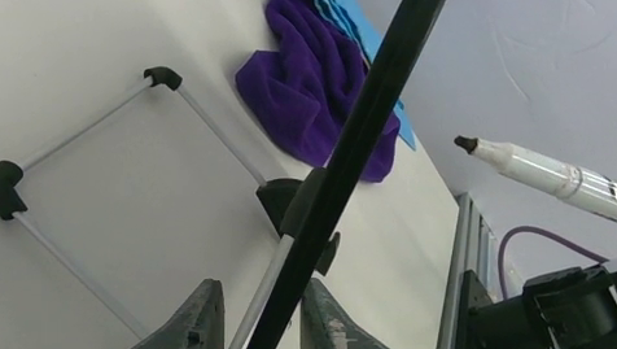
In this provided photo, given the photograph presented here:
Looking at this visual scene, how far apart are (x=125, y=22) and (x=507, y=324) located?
45.6 cm

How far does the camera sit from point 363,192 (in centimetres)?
54.0

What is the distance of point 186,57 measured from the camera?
39.0cm

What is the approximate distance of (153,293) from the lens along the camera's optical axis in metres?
0.27

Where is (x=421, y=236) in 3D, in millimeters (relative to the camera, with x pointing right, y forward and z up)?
(122, 618, -69)

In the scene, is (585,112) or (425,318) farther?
(585,112)

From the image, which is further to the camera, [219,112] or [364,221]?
[364,221]

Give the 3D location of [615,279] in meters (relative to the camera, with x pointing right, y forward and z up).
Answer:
(0.272, 0.510, -0.094)

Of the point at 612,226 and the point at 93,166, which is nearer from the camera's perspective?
the point at 93,166

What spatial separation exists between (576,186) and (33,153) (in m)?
0.22

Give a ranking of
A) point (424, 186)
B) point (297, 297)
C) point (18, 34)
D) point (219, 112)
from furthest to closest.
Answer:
point (424, 186) > point (219, 112) > point (18, 34) > point (297, 297)

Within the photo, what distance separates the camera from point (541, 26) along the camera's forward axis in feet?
2.47

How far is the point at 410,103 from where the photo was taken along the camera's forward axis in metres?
0.83

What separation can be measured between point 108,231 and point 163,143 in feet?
0.27

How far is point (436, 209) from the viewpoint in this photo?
2.307ft

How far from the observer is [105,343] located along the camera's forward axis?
0.23 metres

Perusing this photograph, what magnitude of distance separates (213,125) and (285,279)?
0.28m

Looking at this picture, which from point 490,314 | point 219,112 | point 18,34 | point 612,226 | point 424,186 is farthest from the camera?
point 612,226

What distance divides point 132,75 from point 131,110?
2.8 cm

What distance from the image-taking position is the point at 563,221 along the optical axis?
84.5 cm

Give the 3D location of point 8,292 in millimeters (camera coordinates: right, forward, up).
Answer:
(-116, 205, -45)

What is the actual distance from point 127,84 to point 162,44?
6.1 cm

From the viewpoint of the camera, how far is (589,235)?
84.1cm
